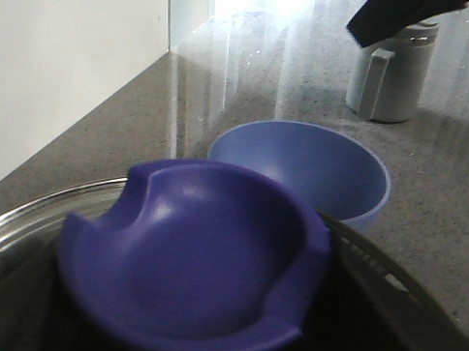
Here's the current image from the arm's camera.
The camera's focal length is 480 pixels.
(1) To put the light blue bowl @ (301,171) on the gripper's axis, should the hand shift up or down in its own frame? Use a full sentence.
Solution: In the tool frame, the vertical direction toward the light blue bowl @ (301,171) is down.
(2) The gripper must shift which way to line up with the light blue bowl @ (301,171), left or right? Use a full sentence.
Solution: To bring the tool in line with the light blue bowl @ (301,171), nudge it right.
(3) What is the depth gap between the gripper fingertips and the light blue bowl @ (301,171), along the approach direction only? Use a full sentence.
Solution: The axial distance from the jaws to the light blue bowl @ (301,171) is 319 millimetres.
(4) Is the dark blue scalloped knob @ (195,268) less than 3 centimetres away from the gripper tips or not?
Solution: yes
